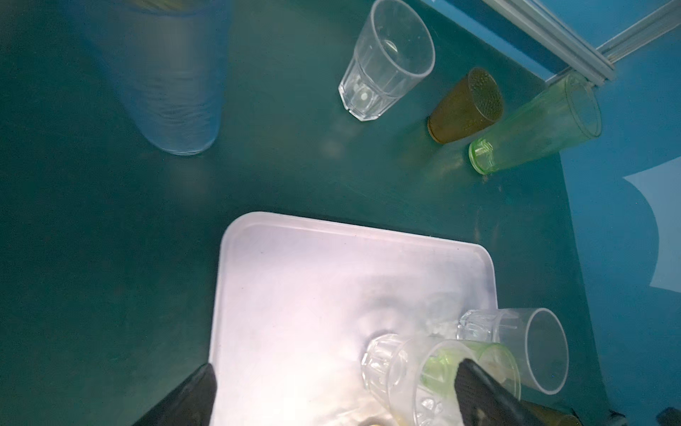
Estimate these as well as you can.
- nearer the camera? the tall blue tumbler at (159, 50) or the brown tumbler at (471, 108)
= tall blue tumbler
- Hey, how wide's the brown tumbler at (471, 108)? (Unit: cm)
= 6.6
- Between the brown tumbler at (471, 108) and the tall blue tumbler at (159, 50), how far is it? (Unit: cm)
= 33.4
